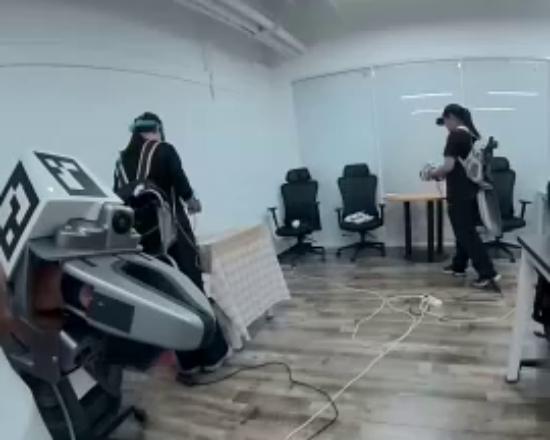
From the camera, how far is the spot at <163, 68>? about 119.5 in
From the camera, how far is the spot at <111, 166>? about 99.7 in
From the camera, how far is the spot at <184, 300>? about 8.4 in
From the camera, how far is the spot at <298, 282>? about 130.9 in
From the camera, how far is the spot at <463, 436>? about 34.5 in
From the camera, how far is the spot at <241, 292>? about 84.5 in
